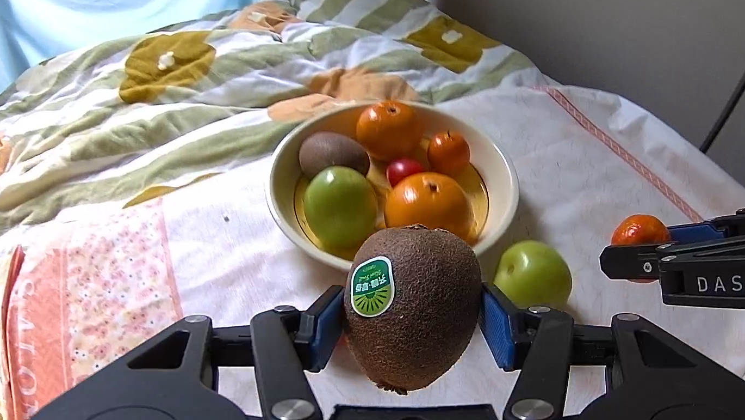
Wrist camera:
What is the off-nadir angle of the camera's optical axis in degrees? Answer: 42°
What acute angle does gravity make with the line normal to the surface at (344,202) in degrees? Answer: 44°
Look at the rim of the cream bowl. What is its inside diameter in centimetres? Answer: 19.3 cm
